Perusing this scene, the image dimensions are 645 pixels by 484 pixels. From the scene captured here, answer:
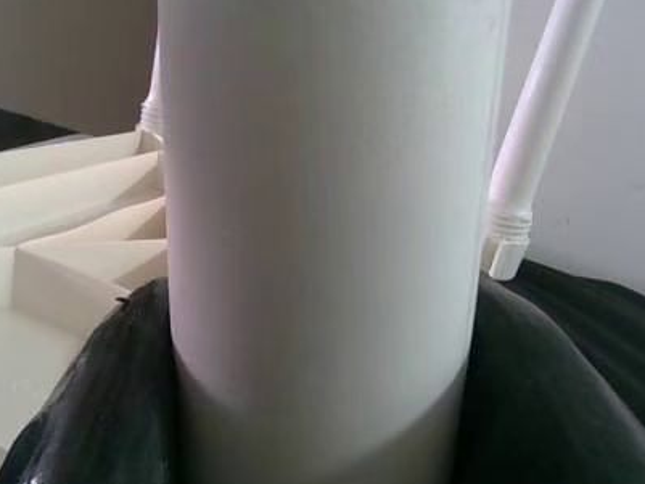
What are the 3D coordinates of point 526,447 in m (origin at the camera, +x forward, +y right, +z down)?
(0.064, 0.019, 0.019)

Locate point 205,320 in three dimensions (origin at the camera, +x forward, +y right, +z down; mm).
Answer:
(67, -12, 8)

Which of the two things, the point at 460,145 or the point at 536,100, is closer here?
the point at 460,145

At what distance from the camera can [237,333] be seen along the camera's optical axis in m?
0.07

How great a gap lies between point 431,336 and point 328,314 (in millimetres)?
11

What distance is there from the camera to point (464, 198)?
0.07 metres

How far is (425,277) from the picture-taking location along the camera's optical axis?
6.5 centimetres

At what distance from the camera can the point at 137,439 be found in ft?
0.20

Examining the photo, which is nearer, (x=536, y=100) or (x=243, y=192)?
(x=243, y=192)

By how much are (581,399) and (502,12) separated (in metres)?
0.04

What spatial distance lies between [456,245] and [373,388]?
0.054ft

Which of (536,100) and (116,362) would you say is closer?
(116,362)

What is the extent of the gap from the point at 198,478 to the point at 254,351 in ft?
0.07

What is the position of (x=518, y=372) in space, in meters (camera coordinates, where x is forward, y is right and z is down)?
(0.068, 0.020, 0.013)

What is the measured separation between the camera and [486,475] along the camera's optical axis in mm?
68

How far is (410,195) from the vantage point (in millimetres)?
63

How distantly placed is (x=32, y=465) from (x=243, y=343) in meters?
0.02

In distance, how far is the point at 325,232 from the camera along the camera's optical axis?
0.06 metres

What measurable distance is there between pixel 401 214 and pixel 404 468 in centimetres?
2.7

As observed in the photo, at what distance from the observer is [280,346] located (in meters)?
0.06

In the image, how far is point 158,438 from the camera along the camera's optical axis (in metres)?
0.06
